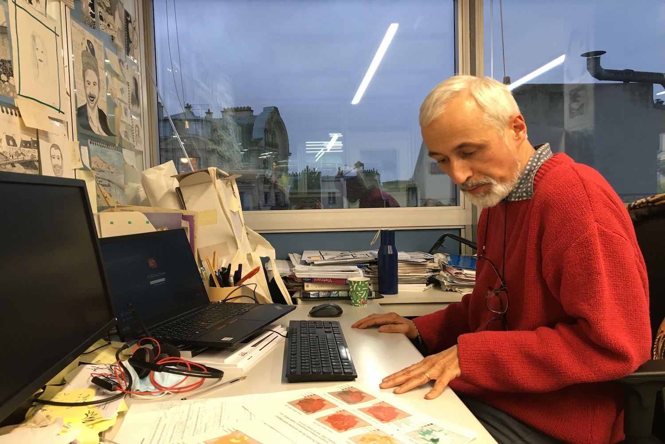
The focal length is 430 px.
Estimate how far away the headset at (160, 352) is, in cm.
84.6
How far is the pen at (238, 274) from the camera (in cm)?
149.8
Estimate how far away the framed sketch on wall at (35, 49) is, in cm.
106.9
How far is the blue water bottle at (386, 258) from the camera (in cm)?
173.9
